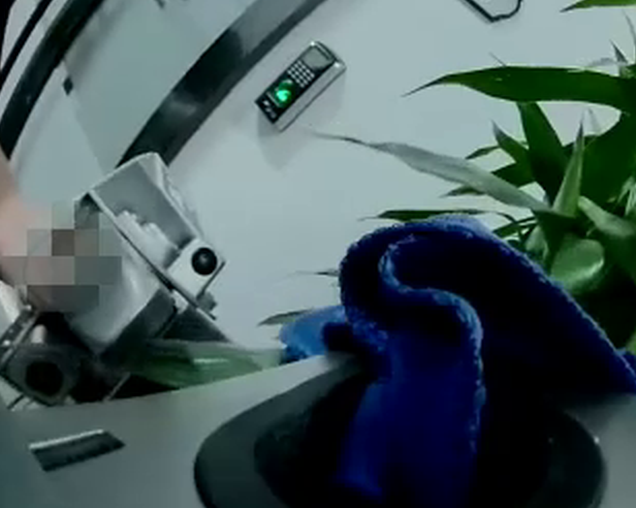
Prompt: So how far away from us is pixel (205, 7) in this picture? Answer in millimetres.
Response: roughly 712 millimetres

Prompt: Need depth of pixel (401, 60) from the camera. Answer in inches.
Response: roughly 20.8 inches

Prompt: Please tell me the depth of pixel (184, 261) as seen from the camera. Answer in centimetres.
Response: roughly 19.2 centimetres

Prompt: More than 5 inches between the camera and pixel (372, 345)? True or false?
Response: false

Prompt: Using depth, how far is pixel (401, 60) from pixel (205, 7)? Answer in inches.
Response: roughly 23.4 inches

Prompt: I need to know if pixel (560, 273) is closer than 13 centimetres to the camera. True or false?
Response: false

